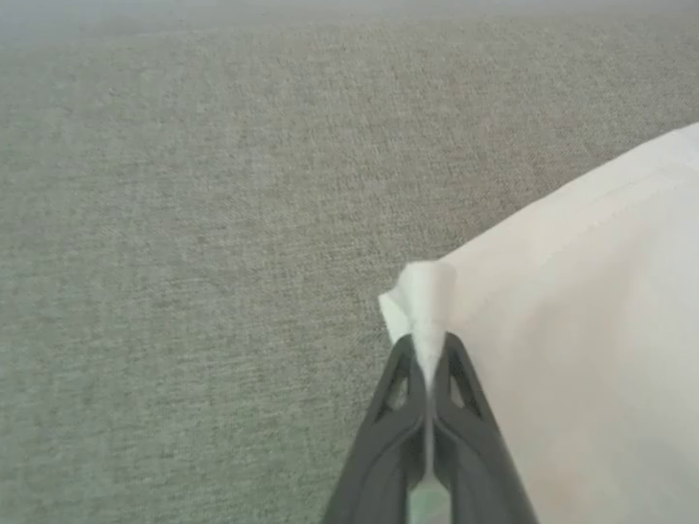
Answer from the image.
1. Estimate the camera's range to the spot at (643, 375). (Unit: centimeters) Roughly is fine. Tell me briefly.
The spot at (643, 375) lies at roughly 11 cm from the camera.
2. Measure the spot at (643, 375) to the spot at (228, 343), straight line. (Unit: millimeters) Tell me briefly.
The 3D distance between the spot at (643, 375) and the spot at (228, 343) comes to 107 mm.
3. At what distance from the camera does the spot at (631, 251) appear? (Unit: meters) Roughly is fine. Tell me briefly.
From the viewpoint of this photo, the spot at (631, 251) is 0.12 m away.
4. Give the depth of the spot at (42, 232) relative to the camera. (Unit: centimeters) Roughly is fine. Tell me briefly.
Measured from the camera, the spot at (42, 232) is 15 cm away.
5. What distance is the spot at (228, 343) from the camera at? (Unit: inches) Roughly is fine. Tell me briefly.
The spot at (228, 343) lies at roughly 5 in from the camera.
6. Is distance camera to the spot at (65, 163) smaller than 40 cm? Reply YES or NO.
YES
